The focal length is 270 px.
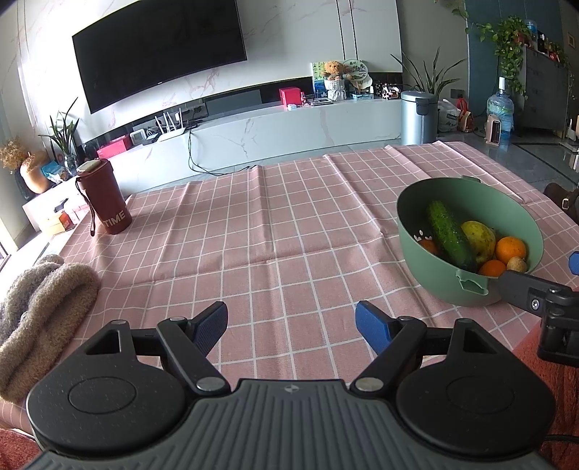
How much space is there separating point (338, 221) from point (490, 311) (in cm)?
26.2

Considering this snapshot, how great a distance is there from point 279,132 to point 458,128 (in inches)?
62.18

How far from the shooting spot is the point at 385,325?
100 mm

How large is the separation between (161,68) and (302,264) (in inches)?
69.86

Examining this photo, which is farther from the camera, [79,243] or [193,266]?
[79,243]

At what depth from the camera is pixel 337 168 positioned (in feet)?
1.844

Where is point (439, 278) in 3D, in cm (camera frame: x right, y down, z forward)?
(14.2, 3.6, 23.0)

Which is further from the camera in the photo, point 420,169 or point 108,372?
point 420,169

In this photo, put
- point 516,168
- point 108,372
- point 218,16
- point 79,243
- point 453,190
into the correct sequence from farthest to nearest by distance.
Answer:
point 516,168
point 218,16
point 79,243
point 453,190
point 108,372

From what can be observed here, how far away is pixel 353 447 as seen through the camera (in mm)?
41

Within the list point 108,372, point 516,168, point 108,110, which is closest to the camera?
point 108,372

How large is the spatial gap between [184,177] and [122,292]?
1538 mm

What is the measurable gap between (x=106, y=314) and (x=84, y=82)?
1956 mm

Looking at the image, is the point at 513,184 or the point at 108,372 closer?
the point at 108,372

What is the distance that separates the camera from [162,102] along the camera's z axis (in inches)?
62.69

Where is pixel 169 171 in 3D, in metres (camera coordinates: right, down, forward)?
(-0.830, -0.481, 1.674)

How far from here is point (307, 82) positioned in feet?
5.657

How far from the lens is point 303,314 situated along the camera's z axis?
11.55 inches

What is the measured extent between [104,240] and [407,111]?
167.4 centimetres

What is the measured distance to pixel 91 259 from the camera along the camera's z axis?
43.8 cm

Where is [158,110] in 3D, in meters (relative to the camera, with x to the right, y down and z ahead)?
(-0.962, -0.951, 1.622)

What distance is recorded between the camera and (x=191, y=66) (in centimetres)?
140.6

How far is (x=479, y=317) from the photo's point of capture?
0.799ft
